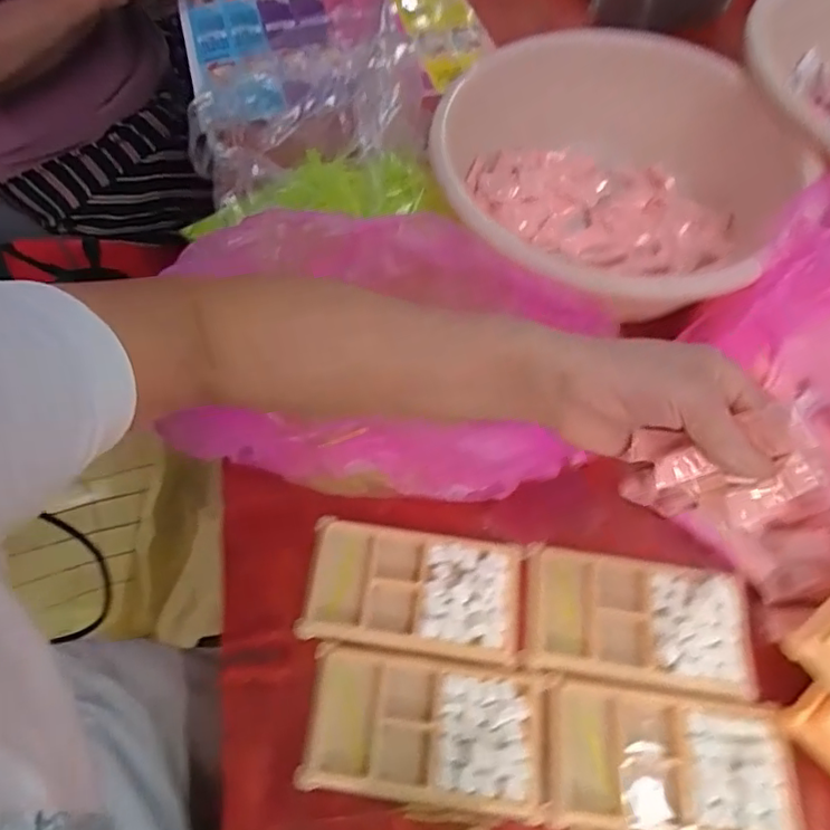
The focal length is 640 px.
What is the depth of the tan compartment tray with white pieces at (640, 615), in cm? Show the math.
Edge pixels: (524, 610), (751, 643)
Physical size ≈ 14.5 cm
Apparent size = sqrt((751 - 524)^2 + (643 - 610)^2) = 229 px
Distance from the camera = focal length * physical size / apparent size = 640 * 14.5 / 229 = 40.5 cm
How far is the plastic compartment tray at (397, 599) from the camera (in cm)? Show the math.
Edge pixels: (309, 577), (518, 605)
Physical size ≈ 13.8 cm
Apparent size = sqrt((518 - 309)^2 + (605 - 577)^2) = 211 px
Distance from the camera = focal length * physical size / apparent size = 640 * 13.8 / 211 = 41.9 cm
